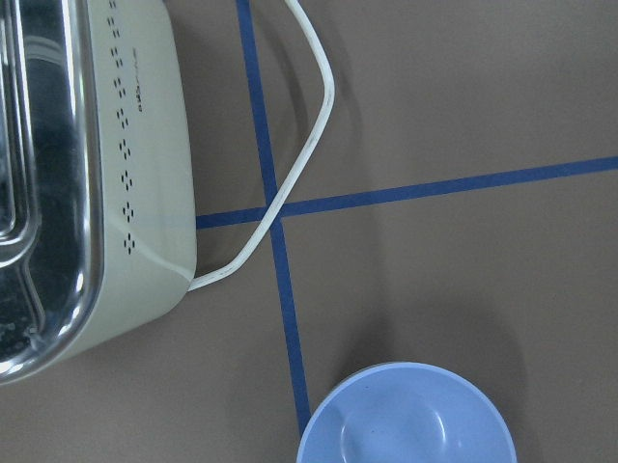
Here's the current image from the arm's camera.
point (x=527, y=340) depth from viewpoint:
13.2 inches.
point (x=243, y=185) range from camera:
13.3 inches.
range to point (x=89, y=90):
6.4 inches.
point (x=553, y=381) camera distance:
13.1 inches.
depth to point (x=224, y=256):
13.2 inches.
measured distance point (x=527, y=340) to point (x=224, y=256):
9.3 inches.
